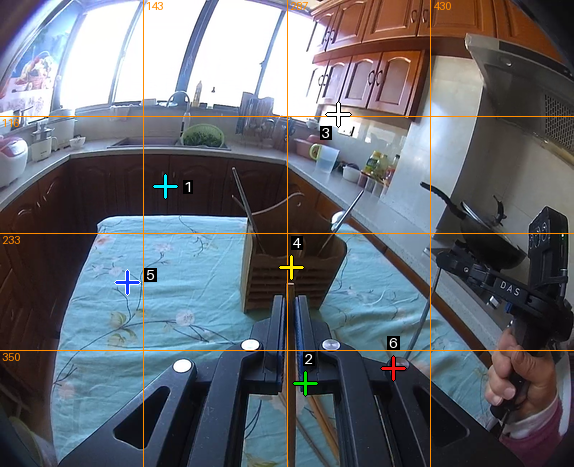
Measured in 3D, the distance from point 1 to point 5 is 111.0 centimeters.
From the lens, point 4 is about 34.0 centimeters away.
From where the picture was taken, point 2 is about 6.3 centimeters away.
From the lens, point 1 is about 123.8 centimeters away.
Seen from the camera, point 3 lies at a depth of 180.6 centimeters.
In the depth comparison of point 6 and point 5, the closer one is point 6.
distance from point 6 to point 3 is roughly 217.6 centimeters
